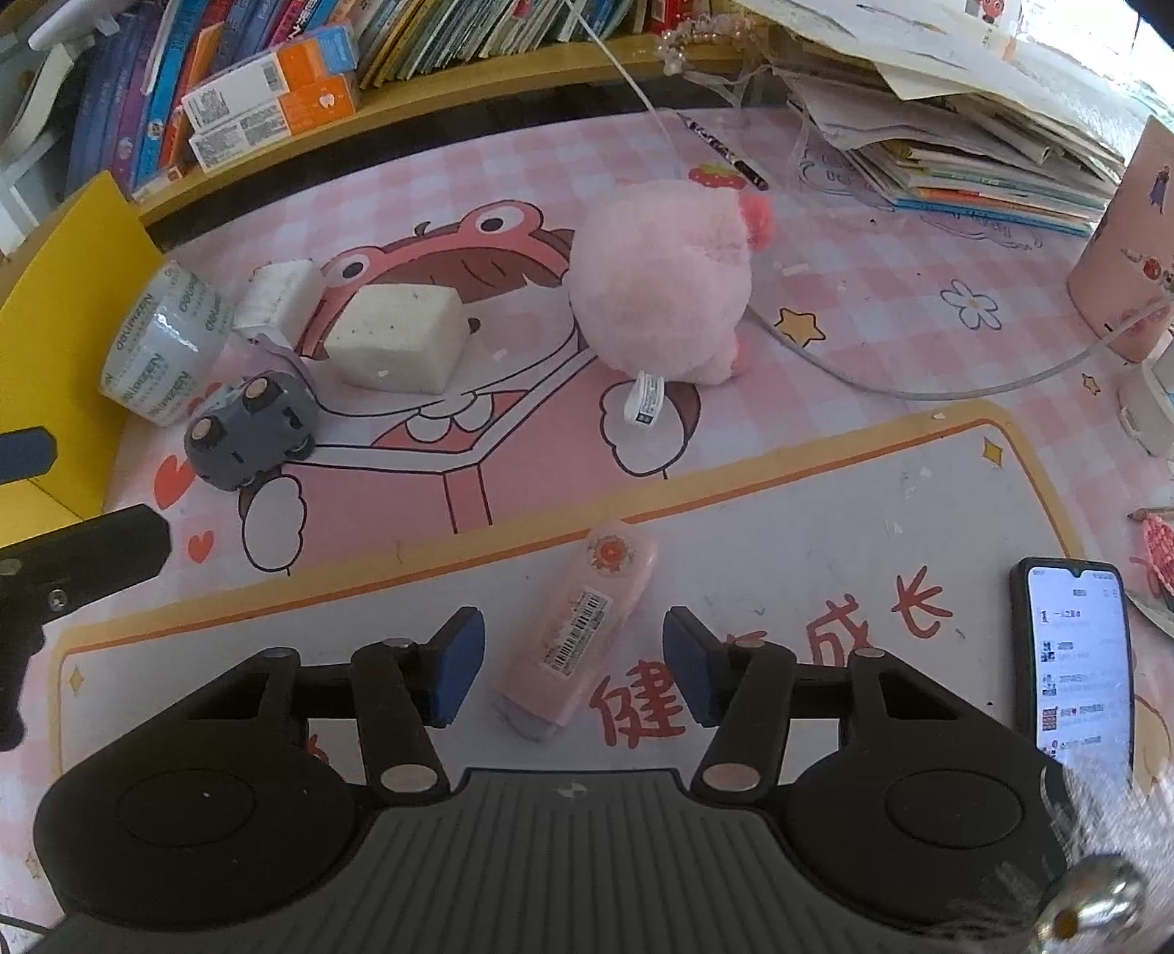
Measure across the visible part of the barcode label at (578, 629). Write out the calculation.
Actual size ≈ 2.8 cm
Edges: (556, 672), (599, 592)
Size in pixels = √((599 - 556)² + (672 - 592)²) = 91 px
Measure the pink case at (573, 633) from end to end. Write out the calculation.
Actual size ≈ 7.4 cm
Edges: (515, 729), (638, 529)
Size in pixels = √((638 - 515)² + (729 - 529)²) = 235 px
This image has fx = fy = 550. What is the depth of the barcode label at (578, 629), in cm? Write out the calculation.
Depth = focal length · actual size / size in pixels = 550 · 2.8 / 91 = 16.9 cm
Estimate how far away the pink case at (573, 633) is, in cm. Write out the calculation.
Depth = focal length · actual size / size in pixels = 550 · 7.4 / 235 = 17.3 cm
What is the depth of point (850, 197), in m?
0.291
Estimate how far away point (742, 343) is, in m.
0.233
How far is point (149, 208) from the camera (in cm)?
33.1
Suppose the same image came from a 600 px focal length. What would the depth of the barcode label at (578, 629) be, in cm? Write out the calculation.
Depth = focal length · actual size / size in pixels = 600 · 2.8 / 91 = 18.5 cm
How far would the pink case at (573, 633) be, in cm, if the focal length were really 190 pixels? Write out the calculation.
Depth = focal length · actual size / size in pixels = 190 · 7.4 / 235 = 6.0 cm
